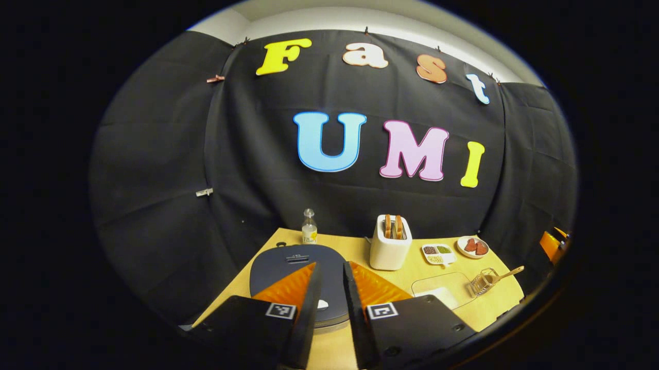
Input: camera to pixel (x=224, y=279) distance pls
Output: 72.7 centimeters
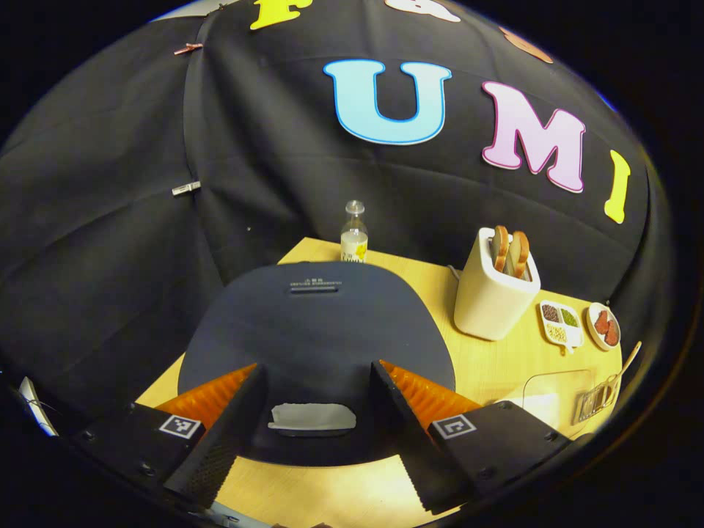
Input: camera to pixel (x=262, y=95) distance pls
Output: 47.4 centimeters
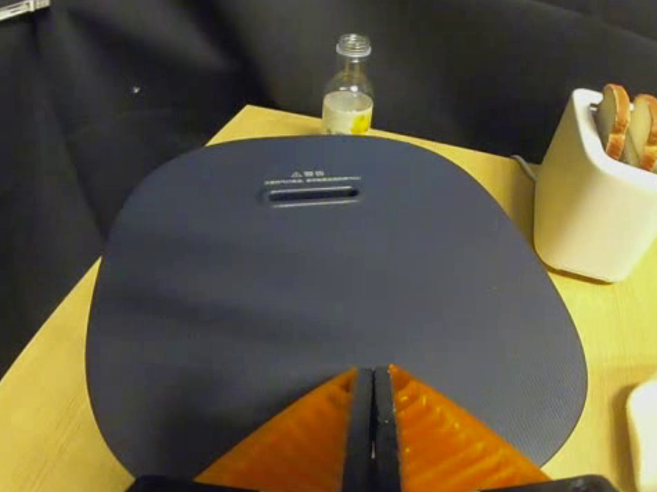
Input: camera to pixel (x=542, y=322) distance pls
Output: 18.7 centimeters
